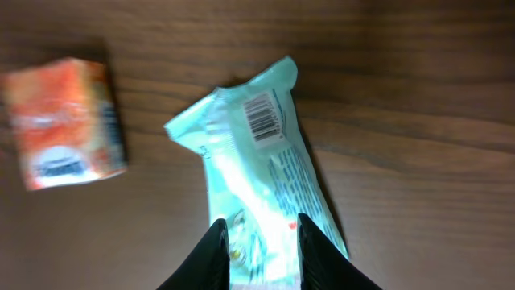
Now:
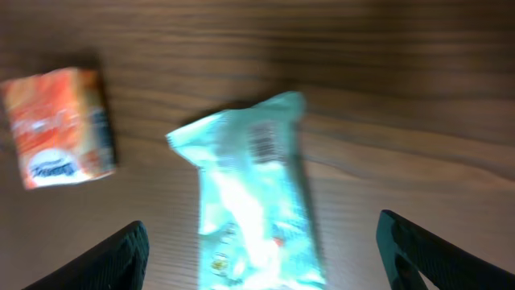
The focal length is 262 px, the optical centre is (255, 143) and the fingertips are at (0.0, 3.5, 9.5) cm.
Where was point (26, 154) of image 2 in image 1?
[30, 152]
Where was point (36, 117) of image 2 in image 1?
[41, 112]
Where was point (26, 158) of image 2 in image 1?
[30, 156]
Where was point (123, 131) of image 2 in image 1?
[134, 127]
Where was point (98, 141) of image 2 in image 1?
[108, 137]
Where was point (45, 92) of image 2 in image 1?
[50, 84]
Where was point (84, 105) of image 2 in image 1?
[91, 98]
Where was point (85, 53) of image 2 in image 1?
[92, 43]
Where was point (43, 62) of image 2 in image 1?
[49, 54]
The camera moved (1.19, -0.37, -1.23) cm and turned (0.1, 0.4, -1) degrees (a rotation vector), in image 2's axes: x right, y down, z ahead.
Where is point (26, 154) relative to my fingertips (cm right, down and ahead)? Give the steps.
Match in image 1: (30, 152)
Lens distortion: small
Corrected for the turn = (30, 152) rotated by (-0.1, -0.4, 1) degrees = (27, 149)
Parallax in y = 149 - 154 = -5 px, too small to triangulate
Depth by eye ~ 16.4 cm
Right of the camera ~ -14.5 cm
Down from the camera ~ 0.7 cm
From the fingertips = (right, down, depth) - fingertips = (-14.5, 0.7, 16.4) - (0.0, 3.5, 9.5) = (-14.5, -2.8, 6.9) cm
Would the fingertips close on that exact spot? no
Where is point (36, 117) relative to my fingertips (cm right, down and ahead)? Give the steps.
Match in image 1: (41, 112)
Lens distortion: small
Corrected for the turn = (41, 112) rotated by (-0.1, -0.4, 1) degrees = (39, 109)
Parallax in y = 109 - 117 = -8 px, too small to triangulate
Depth by eye ~ 16.1 cm
Right of the camera ~ -13.6 cm
Down from the camera ~ -1.7 cm
From the fingertips = (right, down, depth) - fingertips = (-13.6, -1.7, 16.1) - (0.0, 3.5, 9.5) = (-13.6, -5.2, 6.6) cm
Would the fingertips close on that exact spot? no
